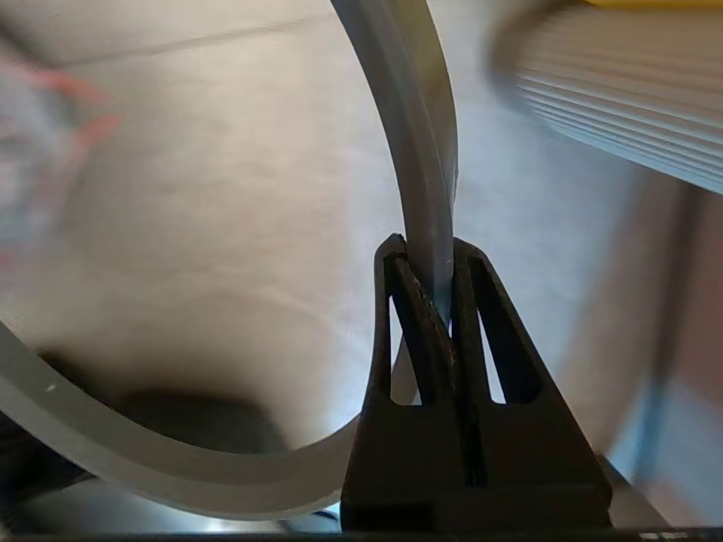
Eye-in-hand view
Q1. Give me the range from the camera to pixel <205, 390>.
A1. 703 millimeters

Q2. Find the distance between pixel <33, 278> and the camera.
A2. 570 millimeters

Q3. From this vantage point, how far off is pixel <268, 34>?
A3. 517 millimeters

